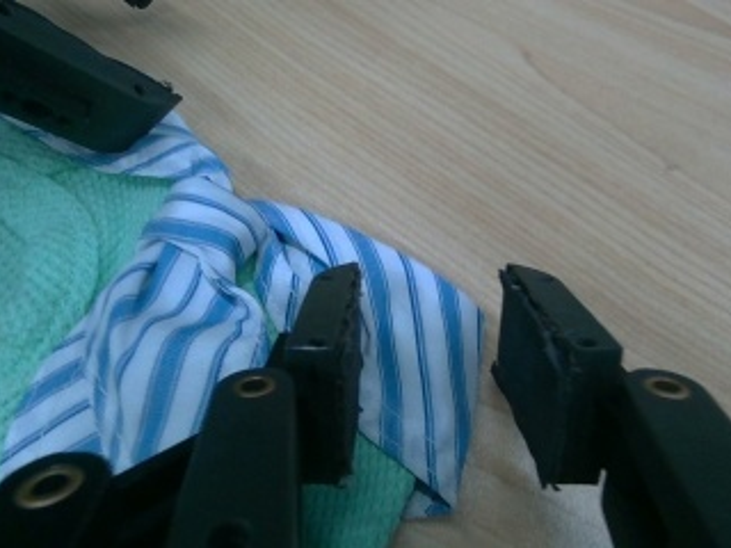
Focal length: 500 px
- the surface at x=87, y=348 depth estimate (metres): 0.111
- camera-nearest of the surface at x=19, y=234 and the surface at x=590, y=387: surface at x=590, y=387
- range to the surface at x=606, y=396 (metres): 0.069
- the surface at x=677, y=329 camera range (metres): 0.116
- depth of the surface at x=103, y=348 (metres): 0.104
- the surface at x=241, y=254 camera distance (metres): 0.097
